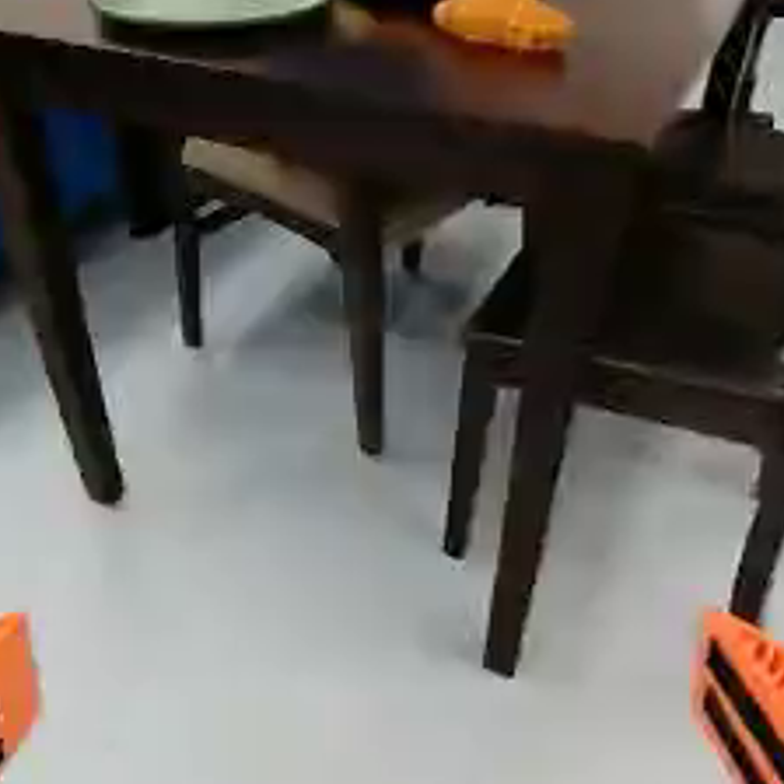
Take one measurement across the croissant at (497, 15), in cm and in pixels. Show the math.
Physical size ≈ 12.9 cm
Opposite edges: (436, 5), (571, 27)
Size in the image = √((571 − 436)² + (27 − 5)²) = 137 px
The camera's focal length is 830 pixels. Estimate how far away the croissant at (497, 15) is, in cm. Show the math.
Distance = focal length × physical size ÷ size in the image = 830 × 12.9 ÷ 137 = 78.2 cm
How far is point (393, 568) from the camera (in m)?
1.24
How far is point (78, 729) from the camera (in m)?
1.04
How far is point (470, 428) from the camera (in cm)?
108.6
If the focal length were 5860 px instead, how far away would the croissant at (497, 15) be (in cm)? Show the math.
Distance = focal length × physical size ÷ size in the image = 5860 × 12.9 ÷ 137 = 551.8 cm
